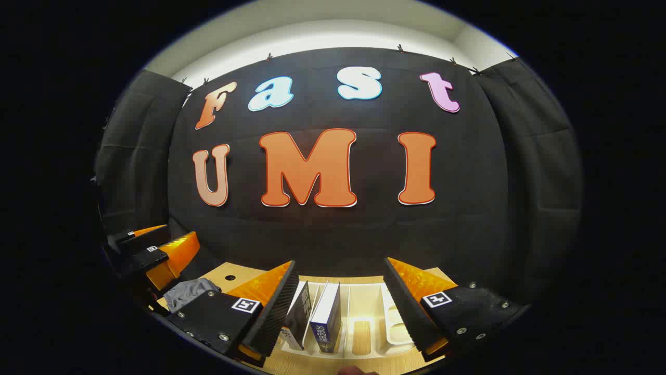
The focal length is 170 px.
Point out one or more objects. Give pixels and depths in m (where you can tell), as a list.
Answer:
- grey schoolbag (190, 292)
- white slotted bookshelf (364, 312): 0.357 m

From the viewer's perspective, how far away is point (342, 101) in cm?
54.1

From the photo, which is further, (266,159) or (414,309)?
(266,159)

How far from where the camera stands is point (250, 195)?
630 millimetres

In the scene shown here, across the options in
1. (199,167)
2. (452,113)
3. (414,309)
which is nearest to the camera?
(414,309)

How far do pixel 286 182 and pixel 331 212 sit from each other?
8.33 inches

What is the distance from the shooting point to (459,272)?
0.590 metres

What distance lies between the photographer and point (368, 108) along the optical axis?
53.3 cm

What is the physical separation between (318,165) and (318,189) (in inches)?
3.78

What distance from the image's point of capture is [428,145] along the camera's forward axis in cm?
52.3

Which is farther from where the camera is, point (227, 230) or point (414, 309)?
point (227, 230)

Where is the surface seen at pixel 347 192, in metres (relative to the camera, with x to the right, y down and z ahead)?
(0.049, 0.005, 0.582)

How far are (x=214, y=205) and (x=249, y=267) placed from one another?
392 mm

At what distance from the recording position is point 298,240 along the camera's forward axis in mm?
638

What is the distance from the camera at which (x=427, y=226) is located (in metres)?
0.572

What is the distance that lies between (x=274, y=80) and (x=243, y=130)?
29.9 centimetres

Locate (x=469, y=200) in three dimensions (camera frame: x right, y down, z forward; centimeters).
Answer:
(57.2, 4.3, 53.5)

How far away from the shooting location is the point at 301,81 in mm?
549
